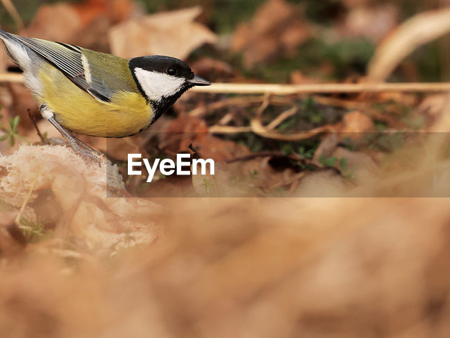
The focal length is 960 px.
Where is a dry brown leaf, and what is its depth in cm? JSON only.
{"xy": [160, 34], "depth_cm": 54.9}
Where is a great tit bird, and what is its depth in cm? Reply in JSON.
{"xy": [93, 84], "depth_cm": 46.7}
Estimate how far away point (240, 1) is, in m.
0.693
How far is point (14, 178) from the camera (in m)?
0.392
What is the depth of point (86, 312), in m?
0.286
